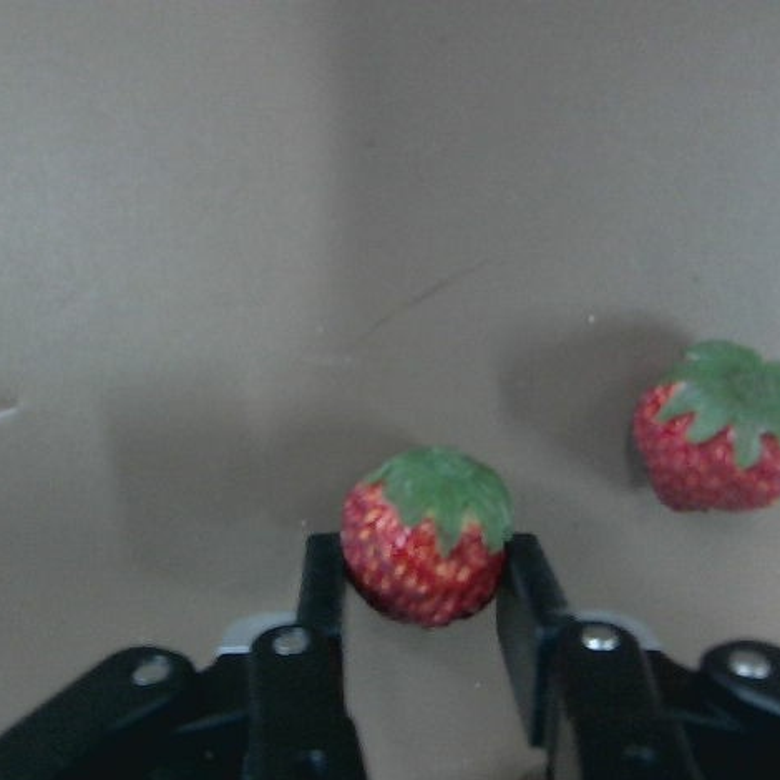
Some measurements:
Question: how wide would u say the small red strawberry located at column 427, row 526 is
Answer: 30mm

